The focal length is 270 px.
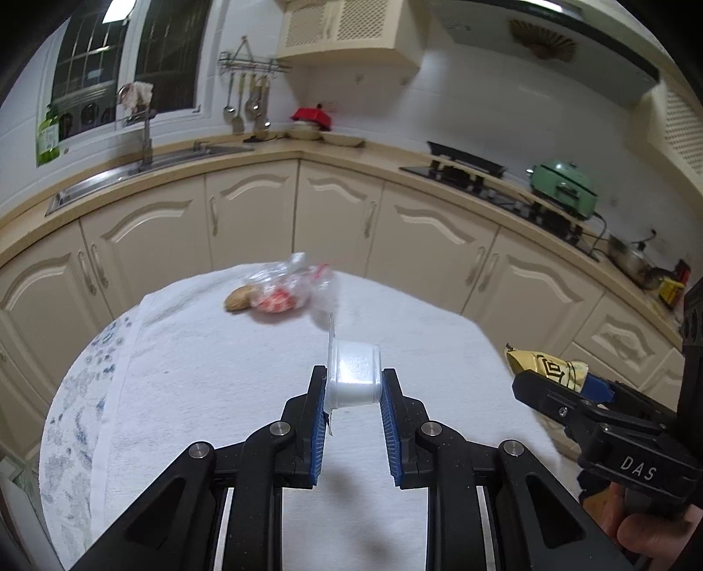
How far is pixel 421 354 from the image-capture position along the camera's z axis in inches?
12.39

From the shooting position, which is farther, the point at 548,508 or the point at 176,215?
the point at 176,215

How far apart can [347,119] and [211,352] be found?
62.28 inches

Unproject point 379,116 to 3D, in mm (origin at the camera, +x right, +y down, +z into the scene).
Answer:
(139, -1038, 1261)

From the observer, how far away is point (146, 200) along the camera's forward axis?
0.589 meters

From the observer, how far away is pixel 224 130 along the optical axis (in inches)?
44.73

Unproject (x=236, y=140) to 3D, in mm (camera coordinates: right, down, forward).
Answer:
(-612, -867, 1177)

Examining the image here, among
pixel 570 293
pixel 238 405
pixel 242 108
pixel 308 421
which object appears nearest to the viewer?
pixel 308 421

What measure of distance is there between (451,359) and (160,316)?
36.4cm

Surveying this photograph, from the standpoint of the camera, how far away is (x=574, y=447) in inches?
32.94

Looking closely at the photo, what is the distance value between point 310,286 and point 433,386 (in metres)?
0.185

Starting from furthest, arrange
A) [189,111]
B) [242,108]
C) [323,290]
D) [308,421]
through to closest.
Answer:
[242,108] → [189,111] → [323,290] → [308,421]

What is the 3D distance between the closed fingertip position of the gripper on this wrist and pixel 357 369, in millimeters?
8

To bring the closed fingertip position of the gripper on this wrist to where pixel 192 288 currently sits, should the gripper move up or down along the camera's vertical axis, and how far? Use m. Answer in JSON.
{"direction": "up", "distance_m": 0.061}

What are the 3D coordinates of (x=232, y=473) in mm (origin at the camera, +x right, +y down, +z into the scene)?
(-34, 46, 63)

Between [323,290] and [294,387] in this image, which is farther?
[323,290]

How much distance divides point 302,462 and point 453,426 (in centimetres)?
21.8

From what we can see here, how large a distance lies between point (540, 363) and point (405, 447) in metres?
0.103

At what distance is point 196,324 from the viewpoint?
0.298 metres

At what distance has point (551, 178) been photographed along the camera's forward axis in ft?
2.070

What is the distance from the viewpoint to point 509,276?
0.774m

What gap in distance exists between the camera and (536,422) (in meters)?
0.242

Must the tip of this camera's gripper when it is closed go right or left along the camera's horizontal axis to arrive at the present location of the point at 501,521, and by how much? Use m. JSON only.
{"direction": "right", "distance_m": 0.038}

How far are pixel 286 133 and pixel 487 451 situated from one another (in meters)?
1.783

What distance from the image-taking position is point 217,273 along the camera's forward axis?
379mm

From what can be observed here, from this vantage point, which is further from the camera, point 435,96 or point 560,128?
point 435,96

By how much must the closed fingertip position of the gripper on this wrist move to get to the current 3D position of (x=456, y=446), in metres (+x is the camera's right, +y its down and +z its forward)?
(0.029, 0.005, -0.062)
